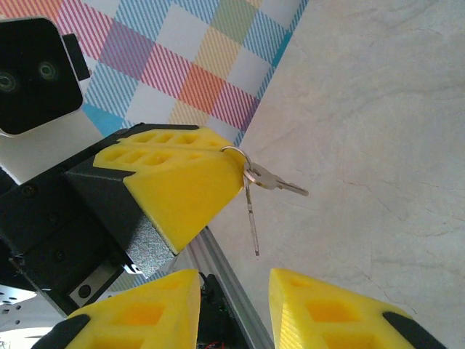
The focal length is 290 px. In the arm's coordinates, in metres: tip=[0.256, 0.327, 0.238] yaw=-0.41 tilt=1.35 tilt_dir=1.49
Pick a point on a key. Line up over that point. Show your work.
Key: pixel (256, 174)
Going straight down, the gripper lands: right of the image
Offset right in the image ≈ 0.017 m, ignoring height (the point only appears left of the landing spot because of the viewpoint)
Offset up in the image ≈ 0.033 m
Image right, in the arm's axes = (cos(yaw), sin(yaw)) = (cos(-0.41), sin(-0.41)) = (0.917, -0.399)
Image up, in the arm's axes = (-sin(yaw), cos(yaw)) = (0.399, 0.917)
Move = offset right × image right + offset up × image up = 0.017 × (0.917, -0.399) + 0.033 × (0.399, 0.917) = (0.029, 0.023) m
Target = tip + move = (0.256, 0.327) + (0.029, 0.023) = (0.285, 0.350) m
Distance to move = √(0.029² + 0.023²) = 0.037 m
Lined up to begin with (within 0.02 m)? 0.037 ≥ 0.02, so no
